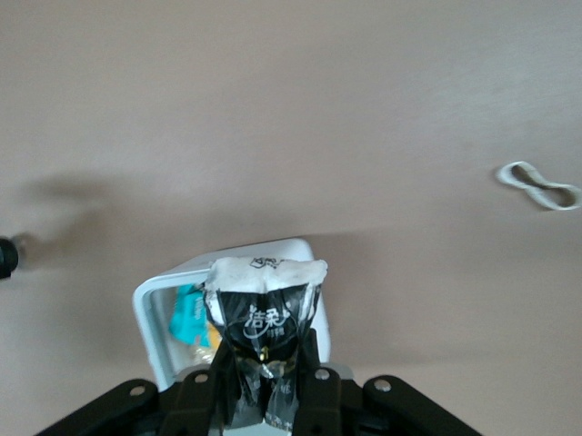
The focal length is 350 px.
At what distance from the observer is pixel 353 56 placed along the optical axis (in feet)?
1.157

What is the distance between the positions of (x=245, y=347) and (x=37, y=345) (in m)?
0.534

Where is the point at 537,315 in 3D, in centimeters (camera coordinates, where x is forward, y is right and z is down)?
(36.0, 25.2, 9.9)

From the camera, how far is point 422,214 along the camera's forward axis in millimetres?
366

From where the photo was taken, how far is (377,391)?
105 mm

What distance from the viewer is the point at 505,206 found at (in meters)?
0.348

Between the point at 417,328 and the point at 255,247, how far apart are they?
0.201 meters

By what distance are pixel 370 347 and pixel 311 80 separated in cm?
30.3

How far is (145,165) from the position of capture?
16.56 inches

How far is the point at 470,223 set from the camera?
358 millimetres

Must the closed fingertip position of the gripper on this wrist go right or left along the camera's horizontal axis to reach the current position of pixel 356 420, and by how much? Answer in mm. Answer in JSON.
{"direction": "right", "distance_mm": 30}

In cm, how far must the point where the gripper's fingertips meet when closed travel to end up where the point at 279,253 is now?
18.3

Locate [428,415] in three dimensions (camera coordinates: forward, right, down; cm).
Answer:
(9.4, 3.7, 5.3)

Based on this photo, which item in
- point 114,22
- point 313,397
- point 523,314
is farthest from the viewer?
point 114,22

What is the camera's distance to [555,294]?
1.157 feet

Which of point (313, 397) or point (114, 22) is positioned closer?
point (313, 397)

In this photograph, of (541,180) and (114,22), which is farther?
(114,22)

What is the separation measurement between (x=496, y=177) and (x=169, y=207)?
14.14 inches

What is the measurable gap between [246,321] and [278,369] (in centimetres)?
2.3

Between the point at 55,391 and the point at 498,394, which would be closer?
the point at 498,394

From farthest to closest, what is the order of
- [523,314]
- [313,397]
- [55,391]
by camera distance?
[55,391]
[523,314]
[313,397]

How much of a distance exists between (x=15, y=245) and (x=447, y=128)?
1.866 feet

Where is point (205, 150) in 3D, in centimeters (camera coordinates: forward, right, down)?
(40.2, -10.1, -7.9)

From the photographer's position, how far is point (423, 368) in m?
0.395

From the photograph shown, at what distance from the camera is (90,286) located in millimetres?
467

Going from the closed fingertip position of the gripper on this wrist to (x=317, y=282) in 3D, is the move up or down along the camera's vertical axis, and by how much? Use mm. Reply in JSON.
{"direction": "up", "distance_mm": 36}

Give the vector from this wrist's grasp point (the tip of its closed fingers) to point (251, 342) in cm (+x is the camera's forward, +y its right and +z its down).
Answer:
(-3.6, -0.4, -1.5)
